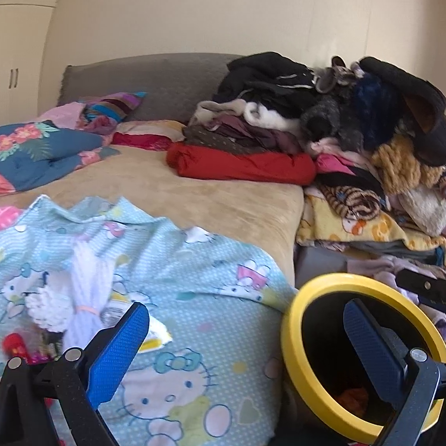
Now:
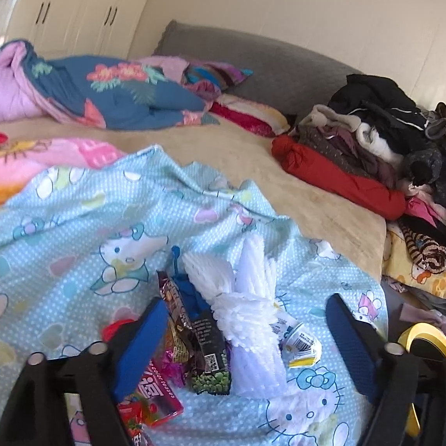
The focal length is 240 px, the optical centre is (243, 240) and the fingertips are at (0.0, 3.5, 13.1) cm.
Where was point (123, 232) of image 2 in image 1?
[16, 273]
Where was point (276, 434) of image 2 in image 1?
[130, 418]
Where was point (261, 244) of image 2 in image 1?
[88, 253]
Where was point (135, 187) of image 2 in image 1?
[25, 236]
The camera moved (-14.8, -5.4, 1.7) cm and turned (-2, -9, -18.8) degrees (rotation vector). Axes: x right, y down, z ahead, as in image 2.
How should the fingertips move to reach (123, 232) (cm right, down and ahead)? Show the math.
Match in image 1: (16, 273)
Lens distortion: too large to triangulate
Depth: about 26.2 cm
Right of the camera: about -14.4 cm
Down from the camera: about -0.9 cm
From the fingertips = (right, down, depth) - fingertips = (-14.4, -0.9, 26.2) - (0.0, 3.5, 13.1) = (-14.4, -4.4, 13.1) cm
Would the fingertips close on that exact spot? no
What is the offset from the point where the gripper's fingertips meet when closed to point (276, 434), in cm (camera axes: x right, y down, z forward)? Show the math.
Match in image 1: (130, 418)
Lens distortion: too large to triangulate
Depth: about 15.6 cm
Right of the camera: about 2.9 cm
Down from the camera: about 16.9 cm
From the fingertips = (right, down, depth) - fingertips = (2.9, 16.9, 15.6) - (0.0, 3.5, 13.1) = (2.9, 13.4, 2.5) cm
Would the fingertips close on that exact spot? no
